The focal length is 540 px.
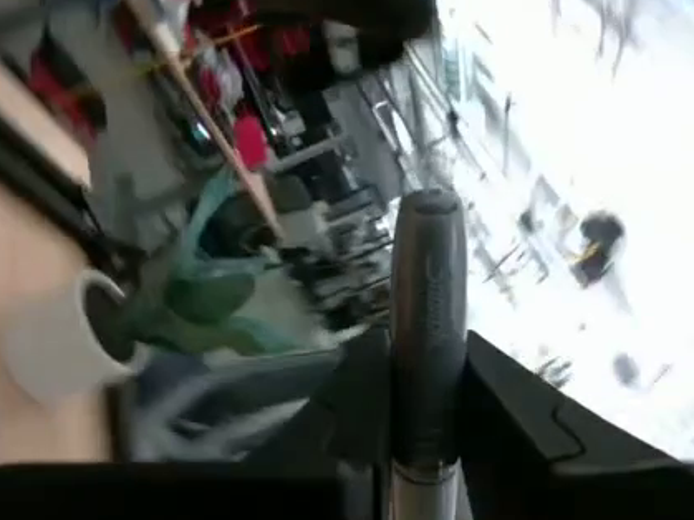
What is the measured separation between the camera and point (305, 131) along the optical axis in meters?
4.981

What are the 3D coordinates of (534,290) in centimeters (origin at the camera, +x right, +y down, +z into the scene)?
(165.1, 27.0, 465.5)

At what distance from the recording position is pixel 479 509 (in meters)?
0.080

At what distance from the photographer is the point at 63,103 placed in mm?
2095

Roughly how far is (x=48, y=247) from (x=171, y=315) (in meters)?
0.222

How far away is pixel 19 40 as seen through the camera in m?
2.292

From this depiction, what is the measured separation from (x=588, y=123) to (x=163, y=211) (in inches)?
111.52

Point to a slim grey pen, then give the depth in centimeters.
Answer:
[424,332], 8.5 centimeters

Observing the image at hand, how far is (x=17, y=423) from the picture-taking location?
415 millimetres

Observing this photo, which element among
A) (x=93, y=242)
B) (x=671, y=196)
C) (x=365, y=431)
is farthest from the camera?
(x=671, y=196)

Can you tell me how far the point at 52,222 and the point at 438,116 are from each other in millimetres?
4813

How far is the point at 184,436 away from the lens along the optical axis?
5.256ft

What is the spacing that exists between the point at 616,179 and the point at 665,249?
1.818 feet

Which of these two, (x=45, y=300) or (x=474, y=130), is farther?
(x=474, y=130)

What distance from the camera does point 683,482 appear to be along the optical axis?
3.6 cm

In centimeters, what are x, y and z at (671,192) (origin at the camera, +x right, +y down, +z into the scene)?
(198.6, -41.0, 318.6)

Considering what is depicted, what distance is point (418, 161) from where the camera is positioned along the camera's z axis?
524.6 cm

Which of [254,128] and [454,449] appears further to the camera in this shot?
[254,128]
